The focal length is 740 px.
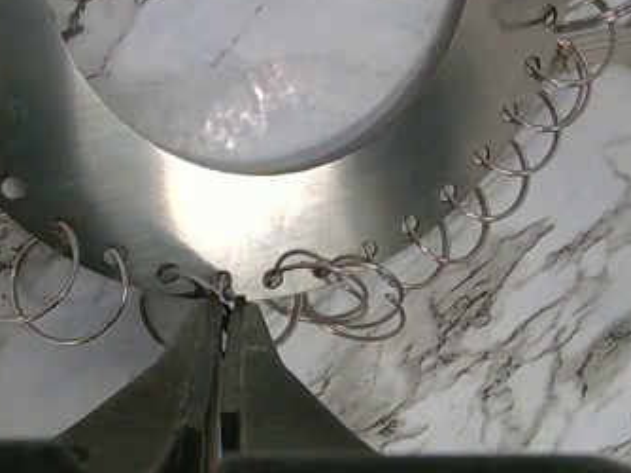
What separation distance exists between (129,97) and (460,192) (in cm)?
7.7

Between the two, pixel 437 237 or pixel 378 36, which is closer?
pixel 378 36

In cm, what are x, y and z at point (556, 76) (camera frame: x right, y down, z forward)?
(5.5, -3.7, 17.4)

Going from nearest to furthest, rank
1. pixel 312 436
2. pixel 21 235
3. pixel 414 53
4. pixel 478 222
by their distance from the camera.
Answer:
pixel 312 436, pixel 21 235, pixel 414 53, pixel 478 222

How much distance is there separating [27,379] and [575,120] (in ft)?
0.461

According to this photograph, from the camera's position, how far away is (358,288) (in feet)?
0.572

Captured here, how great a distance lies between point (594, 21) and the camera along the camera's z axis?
17.6 cm

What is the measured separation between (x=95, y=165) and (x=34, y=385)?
0.160ft

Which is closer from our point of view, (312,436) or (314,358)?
(312,436)

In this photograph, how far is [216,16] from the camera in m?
0.141

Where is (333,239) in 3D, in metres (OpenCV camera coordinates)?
(0.004, 0.001, 0.162)

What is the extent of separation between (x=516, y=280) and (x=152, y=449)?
0.139 metres

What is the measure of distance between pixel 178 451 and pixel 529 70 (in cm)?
12.6

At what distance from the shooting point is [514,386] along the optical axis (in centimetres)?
20.9

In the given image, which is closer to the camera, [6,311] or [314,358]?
[6,311]

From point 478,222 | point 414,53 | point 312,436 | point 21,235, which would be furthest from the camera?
point 478,222

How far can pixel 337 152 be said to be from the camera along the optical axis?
159mm

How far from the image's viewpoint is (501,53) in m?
0.165

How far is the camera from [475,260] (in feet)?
0.616

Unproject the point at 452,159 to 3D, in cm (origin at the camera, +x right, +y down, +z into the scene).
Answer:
(3.0, -1.7, 16.7)

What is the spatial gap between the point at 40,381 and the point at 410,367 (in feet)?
0.298

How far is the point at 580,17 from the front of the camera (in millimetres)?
174

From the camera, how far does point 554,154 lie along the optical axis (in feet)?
0.614
